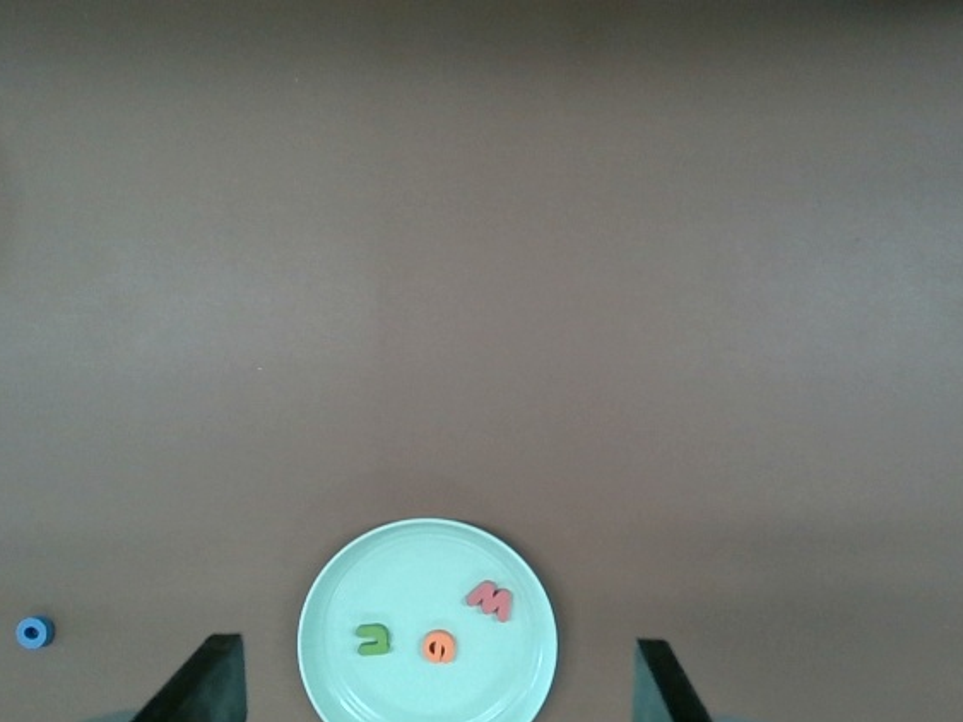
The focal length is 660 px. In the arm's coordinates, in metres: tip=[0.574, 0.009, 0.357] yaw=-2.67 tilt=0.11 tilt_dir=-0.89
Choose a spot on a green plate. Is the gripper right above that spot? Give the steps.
Green plate: pixel (435, 721)
Spot straight below the gripper: (480, 484)
Offset right in the picture ≈ -0.038 m
Offset up in the picture ≈ -0.187 m
Picture right, in the arm's axes = (cos(yaw), sin(yaw)) = (cos(-2.67), sin(-2.67)) = (-0.891, -0.454)
Picture up, in the arm's axes = (-sin(yaw), cos(yaw)) = (0.454, -0.891)
Move = offset right × picture right + offset up × picture up = -0.038 × (-0.891, -0.454) + (-0.187) × (0.454, -0.891) = (-0.051, 0.184) m
New position = tip + move = (0.574, 0.009) + (-0.051, 0.184) = (0.523, 0.193) m
Length of the move = √((-0.051)² + 0.184²) = 0.191 m
Lined up (within 0.02 m)? 0.191 ≥ 0.02, so no
